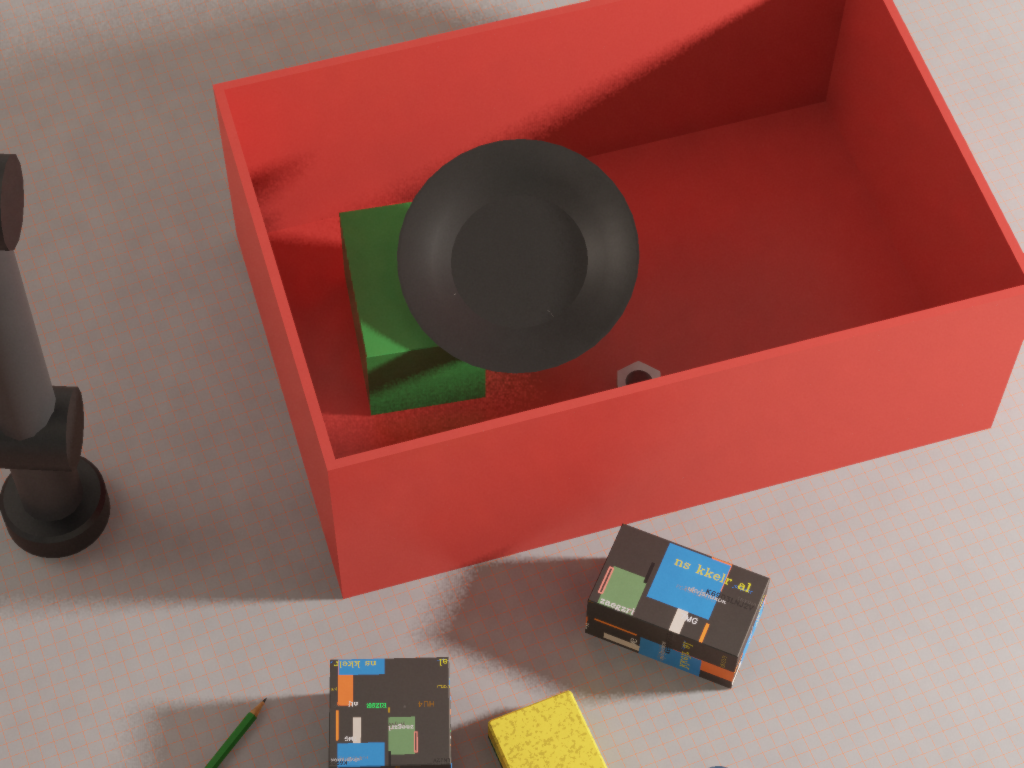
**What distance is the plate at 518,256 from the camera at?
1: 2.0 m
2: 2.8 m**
1: 2.0 m

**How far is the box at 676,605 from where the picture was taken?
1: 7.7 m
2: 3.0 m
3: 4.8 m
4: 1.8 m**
4: 1.8 m

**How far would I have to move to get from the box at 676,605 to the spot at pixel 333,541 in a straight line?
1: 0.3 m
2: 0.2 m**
1: 0.3 m

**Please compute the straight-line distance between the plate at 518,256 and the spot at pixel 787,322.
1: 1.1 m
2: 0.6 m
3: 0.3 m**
3: 0.3 m

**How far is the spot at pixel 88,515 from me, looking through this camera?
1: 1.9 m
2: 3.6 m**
1: 1.9 m

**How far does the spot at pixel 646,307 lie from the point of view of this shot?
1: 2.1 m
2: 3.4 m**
1: 2.1 m

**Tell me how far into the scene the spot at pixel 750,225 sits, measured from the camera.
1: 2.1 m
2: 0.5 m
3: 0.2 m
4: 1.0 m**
1: 2.1 m

